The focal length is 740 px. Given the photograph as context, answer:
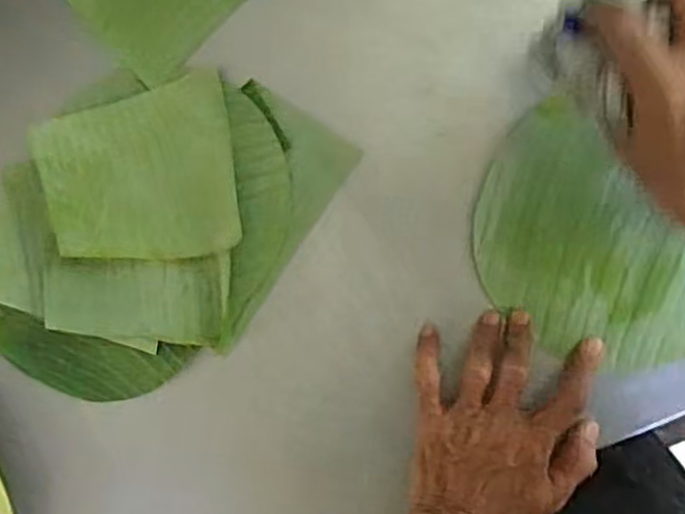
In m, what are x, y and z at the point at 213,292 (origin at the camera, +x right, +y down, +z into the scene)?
(-0.096, 0.026, 0.541)

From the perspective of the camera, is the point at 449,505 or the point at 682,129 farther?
the point at 449,505

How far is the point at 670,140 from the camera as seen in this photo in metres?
0.39

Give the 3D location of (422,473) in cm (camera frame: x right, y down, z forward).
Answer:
(5.4, 15.1, 52.9)

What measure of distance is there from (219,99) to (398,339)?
0.22 meters

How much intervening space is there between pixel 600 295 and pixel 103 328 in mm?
360

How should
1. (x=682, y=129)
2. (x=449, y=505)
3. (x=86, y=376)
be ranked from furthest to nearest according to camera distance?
(x=86, y=376)
(x=449, y=505)
(x=682, y=129)

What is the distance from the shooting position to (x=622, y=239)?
517mm

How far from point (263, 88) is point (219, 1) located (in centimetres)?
7.1

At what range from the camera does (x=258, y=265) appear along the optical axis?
1.763 feet

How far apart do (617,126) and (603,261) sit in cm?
13.3

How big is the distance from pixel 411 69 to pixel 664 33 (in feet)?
0.58

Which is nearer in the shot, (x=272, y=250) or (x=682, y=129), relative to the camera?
(x=682, y=129)

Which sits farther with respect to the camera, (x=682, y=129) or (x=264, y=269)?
(x=264, y=269)

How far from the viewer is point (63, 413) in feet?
2.06

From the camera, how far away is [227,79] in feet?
1.73

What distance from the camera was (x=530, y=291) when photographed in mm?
528

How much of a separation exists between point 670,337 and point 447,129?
0.669 feet

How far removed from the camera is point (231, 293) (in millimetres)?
539

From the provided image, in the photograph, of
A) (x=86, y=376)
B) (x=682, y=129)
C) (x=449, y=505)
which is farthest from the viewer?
(x=86, y=376)

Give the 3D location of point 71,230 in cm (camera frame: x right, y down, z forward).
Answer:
(-20.1, -1.9, 53.6)

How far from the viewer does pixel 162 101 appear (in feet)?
1.75

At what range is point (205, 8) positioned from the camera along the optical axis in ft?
1.73
